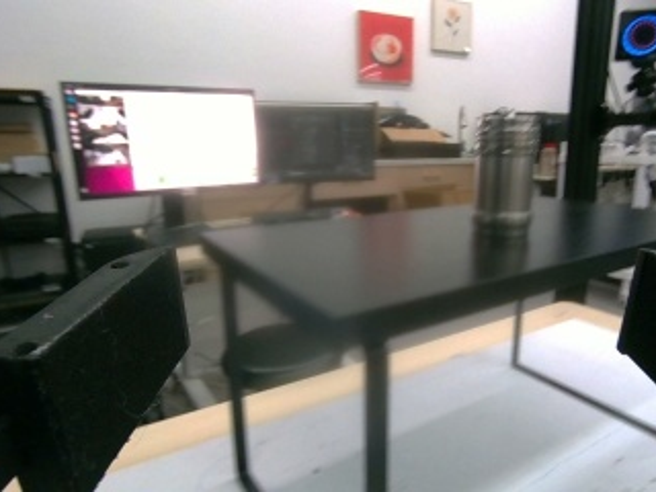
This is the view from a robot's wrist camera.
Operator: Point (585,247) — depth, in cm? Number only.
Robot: 26.4
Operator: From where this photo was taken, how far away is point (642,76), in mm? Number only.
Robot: 1163
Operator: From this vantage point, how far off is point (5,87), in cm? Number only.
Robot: 245.7
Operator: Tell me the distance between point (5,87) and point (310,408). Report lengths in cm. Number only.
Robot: 278.6
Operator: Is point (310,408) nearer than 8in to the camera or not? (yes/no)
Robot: No
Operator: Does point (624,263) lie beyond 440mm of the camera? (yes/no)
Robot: No
